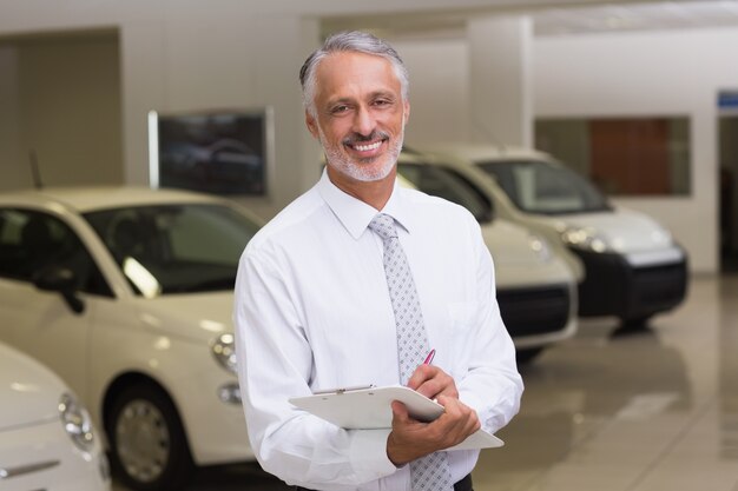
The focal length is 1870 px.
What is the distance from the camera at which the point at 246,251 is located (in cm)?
339

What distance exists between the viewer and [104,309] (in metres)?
9.27

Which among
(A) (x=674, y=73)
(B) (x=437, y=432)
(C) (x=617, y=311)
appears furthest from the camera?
(A) (x=674, y=73)

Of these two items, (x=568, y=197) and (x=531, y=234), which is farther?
(x=568, y=197)

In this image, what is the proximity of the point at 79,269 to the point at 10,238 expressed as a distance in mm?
789

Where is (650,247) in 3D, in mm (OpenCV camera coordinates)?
(2439, 20, 16255)

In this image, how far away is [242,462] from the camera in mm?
9486

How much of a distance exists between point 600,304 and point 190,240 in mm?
6734

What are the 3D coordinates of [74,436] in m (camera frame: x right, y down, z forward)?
(-1.06, 0.69, 6.74)

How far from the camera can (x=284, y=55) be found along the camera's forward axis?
14.6 metres

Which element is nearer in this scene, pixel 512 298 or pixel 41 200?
pixel 41 200

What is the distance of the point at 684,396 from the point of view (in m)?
12.5

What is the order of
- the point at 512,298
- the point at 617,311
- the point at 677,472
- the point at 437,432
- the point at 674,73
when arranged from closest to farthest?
the point at 437,432 → the point at 677,472 → the point at 512,298 → the point at 617,311 → the point at 674,73

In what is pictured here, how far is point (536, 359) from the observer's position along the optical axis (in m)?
15.1

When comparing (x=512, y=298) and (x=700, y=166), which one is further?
(x=700, y=166)

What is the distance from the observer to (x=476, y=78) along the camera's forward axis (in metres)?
21.7

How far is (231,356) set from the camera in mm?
8535

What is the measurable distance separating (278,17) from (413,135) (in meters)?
12.5

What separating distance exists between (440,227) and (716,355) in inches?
470

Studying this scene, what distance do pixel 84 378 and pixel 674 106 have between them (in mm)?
17705

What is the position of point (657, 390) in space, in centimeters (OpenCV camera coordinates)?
(198, 100, 1288)

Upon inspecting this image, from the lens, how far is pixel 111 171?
18.5 metres

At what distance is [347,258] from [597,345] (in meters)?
12.8
